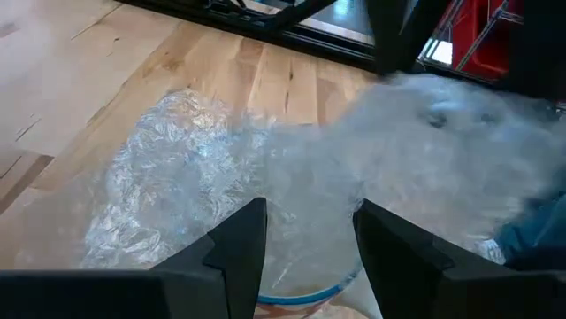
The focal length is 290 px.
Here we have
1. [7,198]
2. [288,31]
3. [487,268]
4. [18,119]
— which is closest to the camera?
[487,268]

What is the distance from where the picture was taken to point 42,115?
9.39 inches

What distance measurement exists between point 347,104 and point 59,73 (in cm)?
32.0

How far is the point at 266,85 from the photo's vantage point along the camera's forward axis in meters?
0.358

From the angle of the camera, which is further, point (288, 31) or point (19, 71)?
point (288, 31)

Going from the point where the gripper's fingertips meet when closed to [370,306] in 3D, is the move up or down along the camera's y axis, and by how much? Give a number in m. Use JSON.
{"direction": "down", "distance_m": 0.082}

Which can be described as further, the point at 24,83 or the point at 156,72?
the point at 156,72

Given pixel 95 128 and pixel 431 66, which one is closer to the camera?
pixel 95 128

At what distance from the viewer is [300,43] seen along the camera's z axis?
45.0 cm

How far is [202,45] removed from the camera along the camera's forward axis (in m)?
0.382

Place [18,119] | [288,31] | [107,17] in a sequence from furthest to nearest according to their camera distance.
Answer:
[288,31], [107,17], [18,119]

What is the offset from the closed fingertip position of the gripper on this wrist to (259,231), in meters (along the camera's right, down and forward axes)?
(-0.018, 0.002, -0.023)

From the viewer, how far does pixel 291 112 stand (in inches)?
13.18

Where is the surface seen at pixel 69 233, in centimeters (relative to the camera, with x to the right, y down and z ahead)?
(-13.9, 4.5, 18.2)

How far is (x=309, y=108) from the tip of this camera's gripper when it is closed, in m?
0.257

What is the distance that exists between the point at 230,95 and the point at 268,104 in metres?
0.044

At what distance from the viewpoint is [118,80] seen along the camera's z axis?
0.292 metres

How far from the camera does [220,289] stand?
0.178 ft

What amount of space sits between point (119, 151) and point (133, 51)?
0.160 metres

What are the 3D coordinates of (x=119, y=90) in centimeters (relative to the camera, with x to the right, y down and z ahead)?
(-16.5, -7.1, 28.3)

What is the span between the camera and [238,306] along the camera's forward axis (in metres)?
0.067

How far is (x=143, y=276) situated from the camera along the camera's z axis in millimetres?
34

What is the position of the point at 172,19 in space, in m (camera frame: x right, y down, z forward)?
(-0.162, -0.203, 0.405)

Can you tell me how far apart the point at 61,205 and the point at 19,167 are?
0.152 ft

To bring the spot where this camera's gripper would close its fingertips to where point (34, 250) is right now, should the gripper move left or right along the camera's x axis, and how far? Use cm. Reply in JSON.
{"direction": "left", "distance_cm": 16.2}

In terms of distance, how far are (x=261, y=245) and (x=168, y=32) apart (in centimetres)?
38.2

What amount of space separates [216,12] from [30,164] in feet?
1.081
